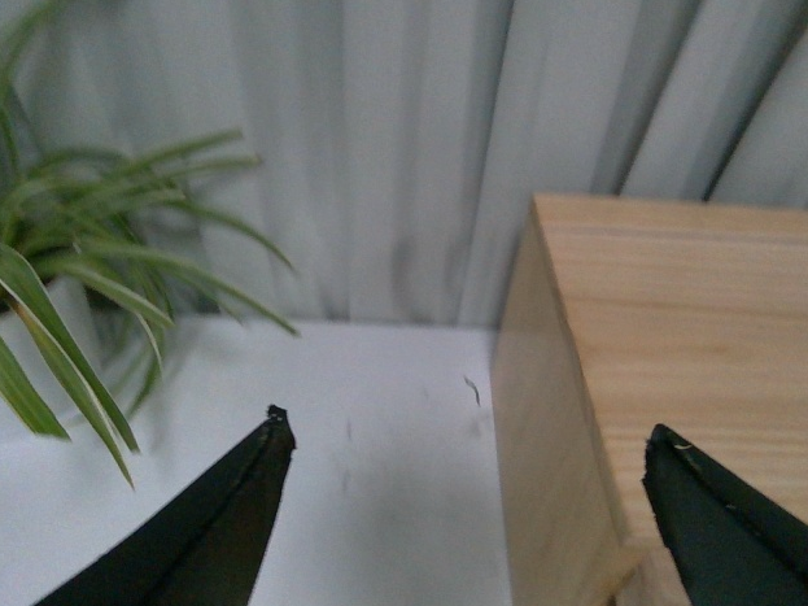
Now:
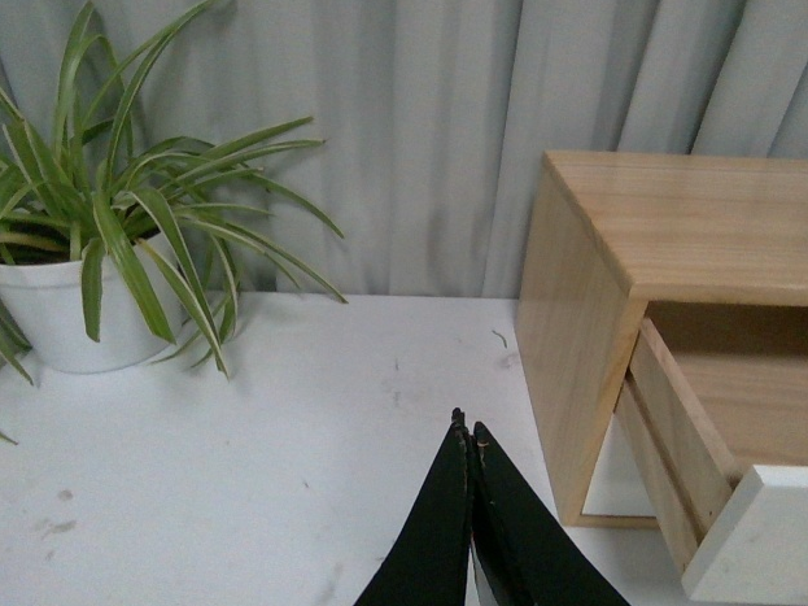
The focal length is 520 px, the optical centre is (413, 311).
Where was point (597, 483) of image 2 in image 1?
out of view
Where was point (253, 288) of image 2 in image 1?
[193, 310]
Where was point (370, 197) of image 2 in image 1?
[322, 221]
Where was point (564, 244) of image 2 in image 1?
[548, 355]
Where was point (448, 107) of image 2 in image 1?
[415, 123]
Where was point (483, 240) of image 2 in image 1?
[458, 271]
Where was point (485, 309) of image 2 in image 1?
[458, 344]
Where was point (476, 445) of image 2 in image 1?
on the gripper
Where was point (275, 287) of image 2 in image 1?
[219, 310]
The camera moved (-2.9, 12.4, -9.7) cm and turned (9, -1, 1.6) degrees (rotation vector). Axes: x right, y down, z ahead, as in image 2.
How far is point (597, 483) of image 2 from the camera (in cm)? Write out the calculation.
In image 1: out of view, so can't triangulate
Estimated depth ≈ 35.4 cm
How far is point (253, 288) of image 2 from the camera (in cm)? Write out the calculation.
In image 1: (193, 310)
Lens distortion: small
Corrected for the turn = (193, 310) rotated by (-9, 1, -1.6) degrees = (202, 398)
Parallax in y = 398 - 288 = 110 px
Pixels from centre = 398 - 311 = 87 px
Depth = (focal length * move down - pixels from centre * move ahead) / parallax = (520 * 12.4 - 87 * (-9.7)) / 110 = (6448 - (-843.9)) / 110 = 7291.9 / 110 = 66.3 cm
